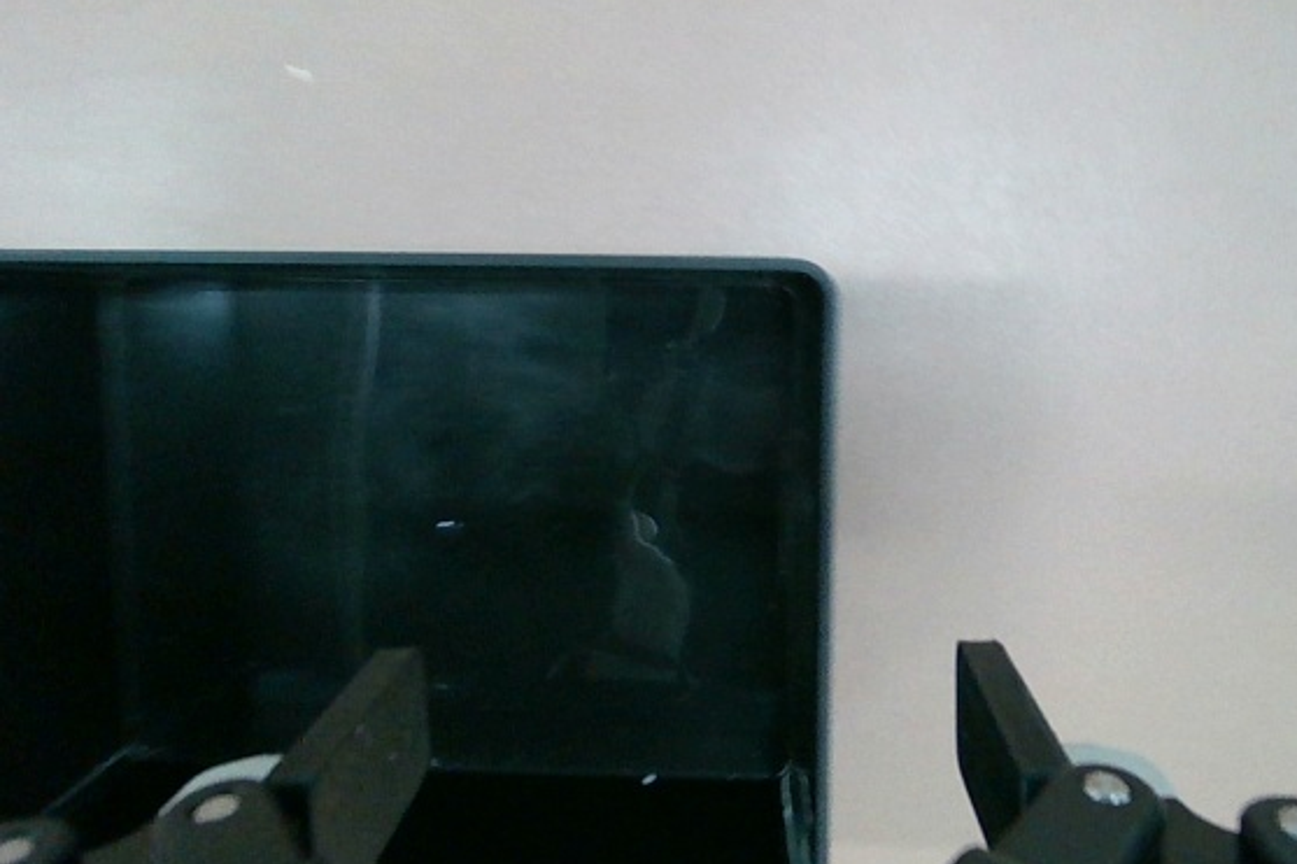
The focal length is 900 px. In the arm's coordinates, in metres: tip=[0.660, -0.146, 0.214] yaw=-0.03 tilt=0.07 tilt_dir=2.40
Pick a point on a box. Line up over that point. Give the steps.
Box: at (541, 473)
Going straight down, the gripper lands at: (747, 437)
Gap right in the image ~ -0.088 m
Gap up in the image ~ -0.016 m
Image right, in the arm's axes = (cos(yaw), sin(yaw)) = (cos(-0.03), sin(-0.03)) = (1.000, -0.030)
Image up, in the arm's axes = (-sin(yaw), cos(yaw)) = (0.030, 1.000)
Move = gap right * image right + gap up * image up = -0.088 * (1.000, -0.030) + (-0.016) * (0.030, 1.000) = (-0.088, -0.013) m
Target = tip + move = (0.660, -0.146) + (-0.088, -0.013) = (0.572, -0.159) m
Length of the move = sqrt((-0.088)**2 + (-0.013)**2) = 0.089 m
Lined up already (within 0.02 m)? 0.089 >= 0.02, so no
